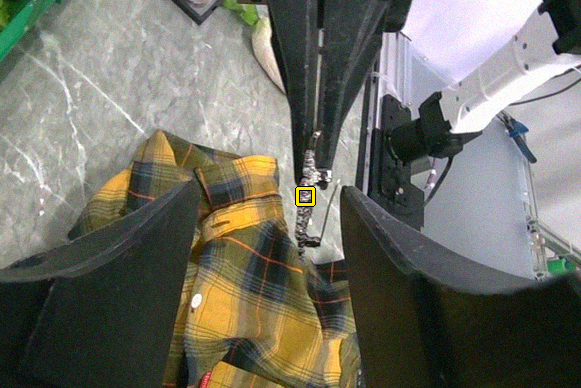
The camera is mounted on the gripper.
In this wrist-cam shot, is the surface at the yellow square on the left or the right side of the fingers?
Right
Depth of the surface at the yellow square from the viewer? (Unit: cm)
13.5 cm
